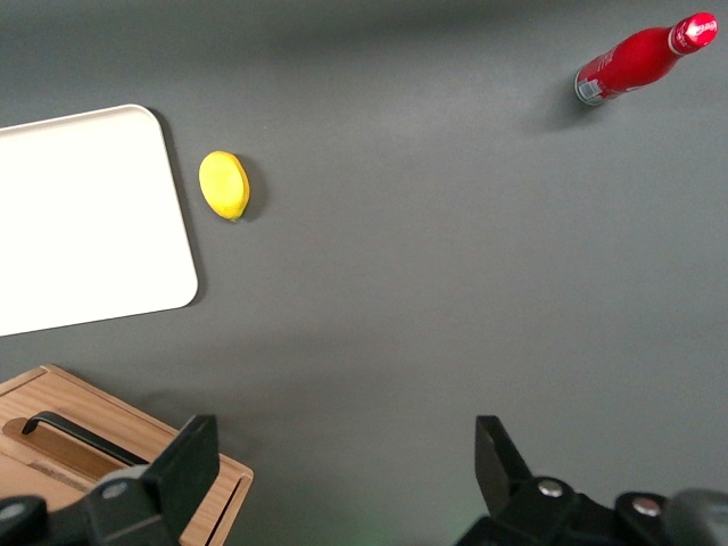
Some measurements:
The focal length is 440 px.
Suppose the handle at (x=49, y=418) leans over sideways onto the red bottle at (x=638, y=61). Which side of the handle should be propped, right or left, camera's view? Return JSON.
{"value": "right"}

Is the horizontal gap from the white tray at (x=94, y=247) to the right edge bigger than half the image width? Return JSON.
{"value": "yes"}

After a left-right flip of the image, is the yellow lemon to the right or left of the red bottle at (x=638, y=61)? Return JSON.
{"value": "right"}

If a robot misplaced the yellow lemon onto the handle's location, which direction in the image fixes it, right or left? Return JSON.
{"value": "right"}

Scrolling through this picture from its upper end, which of the handle or the red bottle at (x=638, y=61) do you come across first? Return JSON.
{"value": "the red bottle"}

